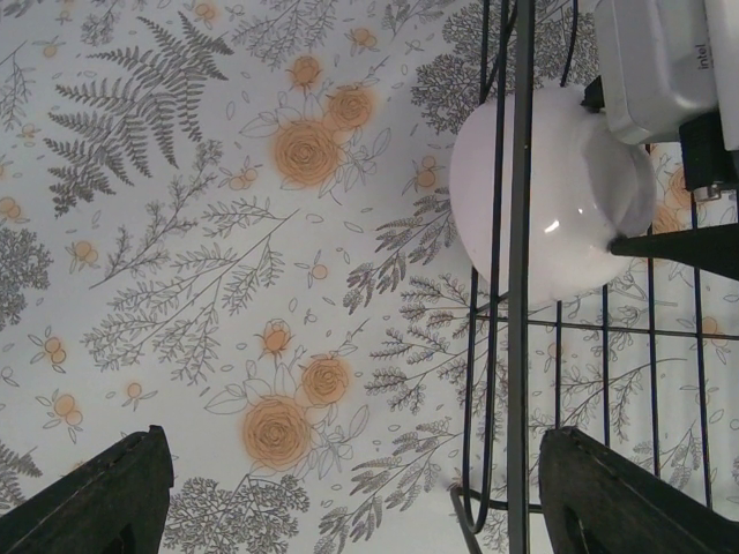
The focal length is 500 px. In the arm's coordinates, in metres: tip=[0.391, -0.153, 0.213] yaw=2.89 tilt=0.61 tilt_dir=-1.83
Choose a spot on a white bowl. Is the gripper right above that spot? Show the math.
White bowl: at (594, 184)
Where the gripper would land: (352, 395)
Gap right in the picture ≈ 0.103 m
Gap up in the picture ≈ 0.092 m
Picture right, in the arm's axes = (cos(yaw), sin(yaw)) = (cos(2.89), sin(2.89)) = (-0.969, 0.249)
Picture up, in the arm's axes = (-sin(yaw), cos(yaw)) = (-0.249, -0.969)
Move = gap right × picture right + gap up × picture up = 0.103 × (-0.969, 0.249) + 0.092 × (-0.249, -0.969) = (-0.123, -0.064) m
New position = tip + move = (0.391, -0.153) + (-0.123, -0.064) = (0.268, -0.217) m
Distance to move = √((-0.123)² + (-0.064)²) = 0.139 m
Lined up (within 0.02 m)? 0.139 ≥ 0.02, so no
